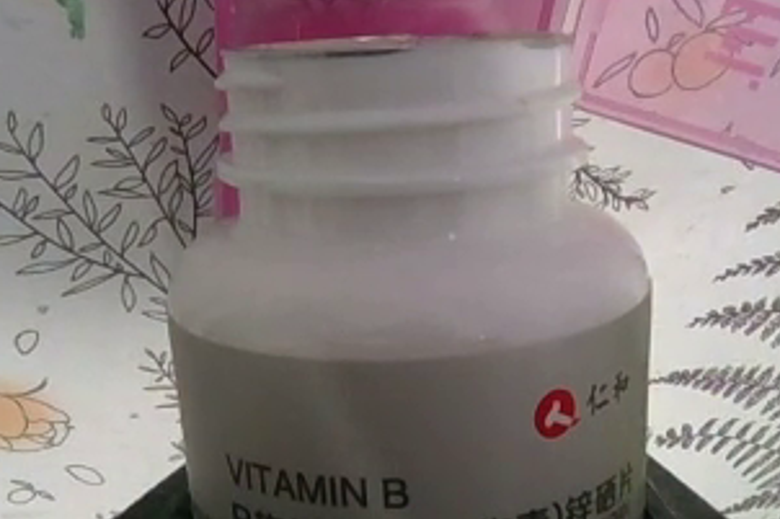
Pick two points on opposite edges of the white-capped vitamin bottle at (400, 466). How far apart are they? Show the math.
Physical size ≈ 4.6 cm
Edge pixels: (189, 470), (643, 463)
Size in pixels = sqrt((643 - 189)^2 + (470 - 463)^2) = 454 px
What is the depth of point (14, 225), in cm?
15.1
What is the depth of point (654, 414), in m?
0.220
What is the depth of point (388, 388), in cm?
8.7
